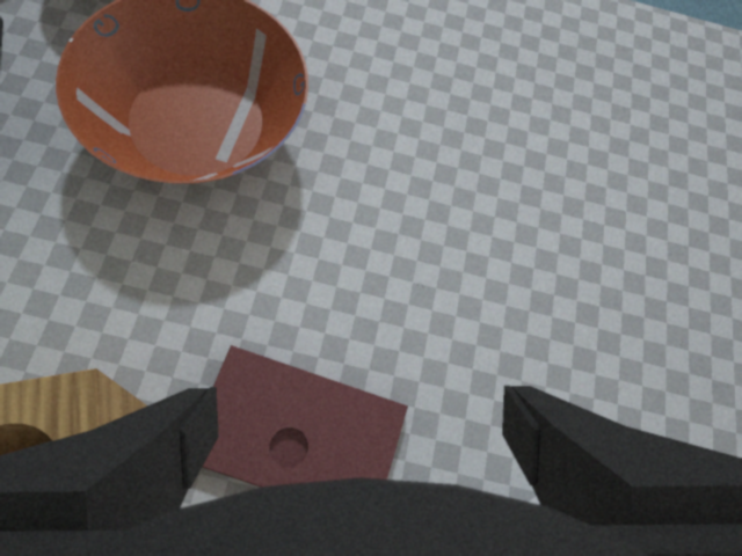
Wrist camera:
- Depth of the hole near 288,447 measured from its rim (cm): 0.4 cm
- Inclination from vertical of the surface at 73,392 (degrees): 90 deg
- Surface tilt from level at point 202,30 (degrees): 55 deg
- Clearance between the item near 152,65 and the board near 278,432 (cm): 7.1 cm
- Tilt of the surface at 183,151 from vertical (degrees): 90 deg
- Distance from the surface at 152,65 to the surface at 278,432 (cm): 19.6 cm
